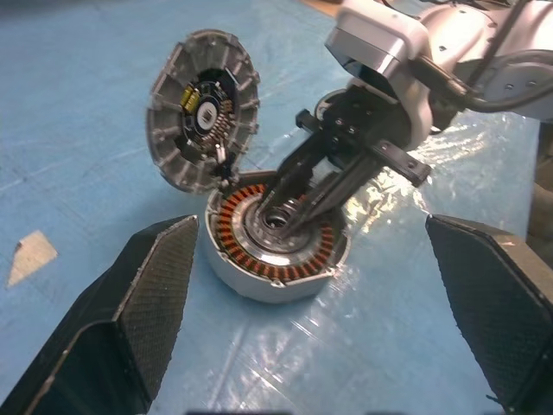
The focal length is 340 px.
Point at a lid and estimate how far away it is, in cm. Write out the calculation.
Location: (202, 110)
Edge pixels: (167, 181), (238, 42)
Apparent size = sqrt((238 - 167)^2 + (181 - 42)^2) = 156 px
Physical size: about 8.8 cm
Depth = focal length * physical size / apparent size = 340 * 8.8 / 156 = 19.2 cm
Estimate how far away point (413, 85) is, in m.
0.18
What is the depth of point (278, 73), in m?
0.42
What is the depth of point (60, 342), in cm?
5.5
